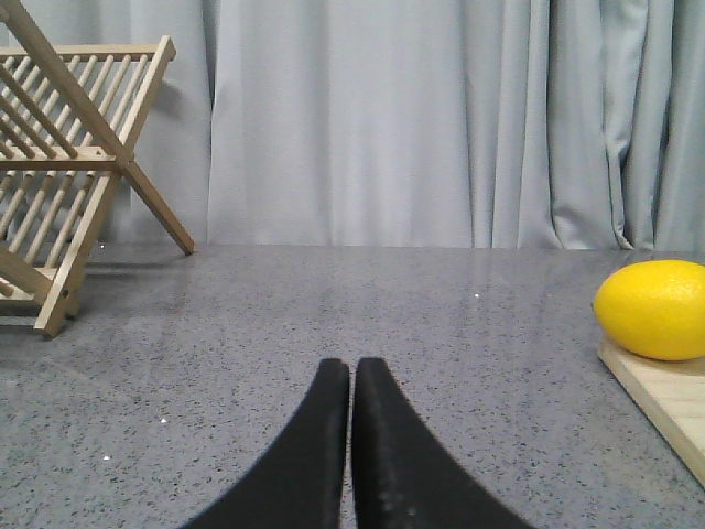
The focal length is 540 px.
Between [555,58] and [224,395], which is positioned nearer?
[224,395]

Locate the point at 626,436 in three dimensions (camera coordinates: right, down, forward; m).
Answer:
(0.158, 0.112, 0.317)

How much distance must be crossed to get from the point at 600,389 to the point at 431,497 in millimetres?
352

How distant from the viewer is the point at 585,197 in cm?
71.5

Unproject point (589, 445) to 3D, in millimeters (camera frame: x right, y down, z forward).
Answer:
(134, 115, 310)

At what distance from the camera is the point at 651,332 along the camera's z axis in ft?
1.14

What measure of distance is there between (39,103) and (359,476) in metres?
0.69

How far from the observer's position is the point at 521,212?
2.390ft

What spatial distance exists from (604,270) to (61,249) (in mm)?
583

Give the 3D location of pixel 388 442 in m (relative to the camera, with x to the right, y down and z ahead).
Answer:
(0.005, 0.029, 0.078)

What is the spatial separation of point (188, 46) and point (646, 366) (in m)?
0.64

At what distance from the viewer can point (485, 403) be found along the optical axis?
1.164ft

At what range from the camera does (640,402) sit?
0.34m

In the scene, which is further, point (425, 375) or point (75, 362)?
point (75, 362)

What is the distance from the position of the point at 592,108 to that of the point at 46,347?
2.108 ft

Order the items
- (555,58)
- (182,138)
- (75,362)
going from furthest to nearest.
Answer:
1. (182,138)
2. (555,58)
3. (75,362)

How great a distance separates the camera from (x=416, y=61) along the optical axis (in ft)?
2.28

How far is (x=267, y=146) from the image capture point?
2.419ft

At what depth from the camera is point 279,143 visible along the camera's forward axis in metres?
0.74

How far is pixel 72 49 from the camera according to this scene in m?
0.69

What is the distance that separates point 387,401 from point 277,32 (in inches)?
26.97

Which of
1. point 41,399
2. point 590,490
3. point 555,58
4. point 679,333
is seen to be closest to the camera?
point 590,490

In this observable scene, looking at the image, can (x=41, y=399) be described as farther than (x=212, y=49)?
No
